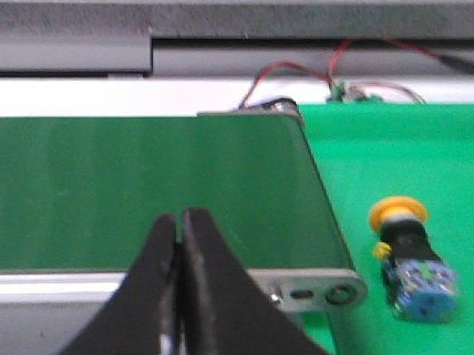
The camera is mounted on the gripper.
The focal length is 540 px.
(1) If a plan requires the button at x=409, y=257 to be right of the gripper in the camera view, is that requirement met?
Solution: yes
(2) If the button at x=409, y=257 must leave the photo by the nearest side, which way does it travel, right or left?
Solution: right
